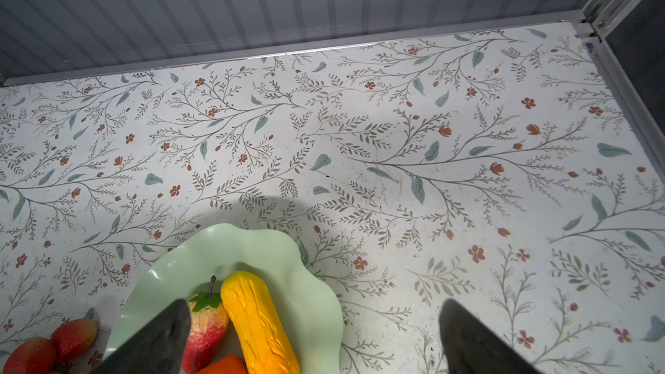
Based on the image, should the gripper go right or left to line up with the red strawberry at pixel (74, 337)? Left
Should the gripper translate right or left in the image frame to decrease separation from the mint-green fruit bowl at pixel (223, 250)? Left
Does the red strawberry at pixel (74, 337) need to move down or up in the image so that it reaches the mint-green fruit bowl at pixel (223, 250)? Up
